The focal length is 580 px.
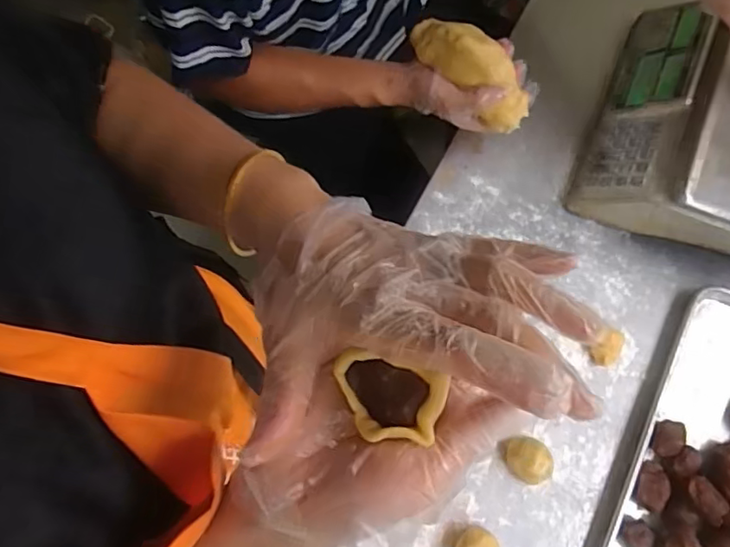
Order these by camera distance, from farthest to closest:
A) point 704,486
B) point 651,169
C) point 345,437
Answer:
point 651,169 → point 704,486 → point 345,437

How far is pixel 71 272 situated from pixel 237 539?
0.156m

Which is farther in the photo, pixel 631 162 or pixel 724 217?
pixel 631 162

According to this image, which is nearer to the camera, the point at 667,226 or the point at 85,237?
the point at 85,237

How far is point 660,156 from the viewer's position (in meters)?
0.722

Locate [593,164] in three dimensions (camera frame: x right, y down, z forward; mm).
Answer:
(313, -150, 793)

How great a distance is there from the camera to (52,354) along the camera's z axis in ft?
0.881

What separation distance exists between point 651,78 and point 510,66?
22.4 cm

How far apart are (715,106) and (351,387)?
24.87 inches

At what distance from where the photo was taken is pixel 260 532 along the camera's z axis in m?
0.282

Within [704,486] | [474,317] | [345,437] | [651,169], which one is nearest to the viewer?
[474,317]

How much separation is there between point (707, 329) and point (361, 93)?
54.0 centimetres

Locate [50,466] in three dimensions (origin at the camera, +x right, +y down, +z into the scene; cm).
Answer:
(-14.9, 9.1, 27.6)

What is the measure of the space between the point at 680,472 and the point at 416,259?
56.9 cm

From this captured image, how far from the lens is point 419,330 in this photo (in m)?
0.257

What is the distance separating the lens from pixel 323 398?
301mm

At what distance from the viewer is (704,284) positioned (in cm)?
75.9

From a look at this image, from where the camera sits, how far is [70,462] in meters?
0.283

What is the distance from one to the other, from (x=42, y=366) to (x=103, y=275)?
0.178 feet

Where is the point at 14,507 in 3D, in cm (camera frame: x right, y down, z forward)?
(-15.6, 10.4, 25.8)

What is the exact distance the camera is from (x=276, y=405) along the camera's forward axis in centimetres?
28.0

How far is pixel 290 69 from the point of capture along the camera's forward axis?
2.443 feet

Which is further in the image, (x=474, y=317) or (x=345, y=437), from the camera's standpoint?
(x=345, y=437)
